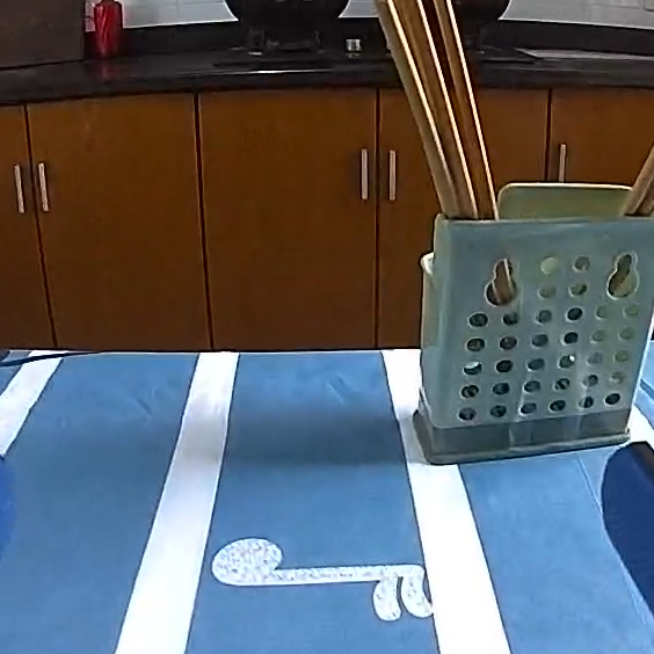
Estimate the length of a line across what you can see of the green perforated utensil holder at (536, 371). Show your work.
Actual size ≈ 15.4 cm
Opposite edges: (541, 452), (551, 183)
Size in pixels = √((551 - 541)² + (452 - 183)²) = 269 px
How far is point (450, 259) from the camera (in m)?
0.336
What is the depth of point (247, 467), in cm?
38.0
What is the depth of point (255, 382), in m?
0.471
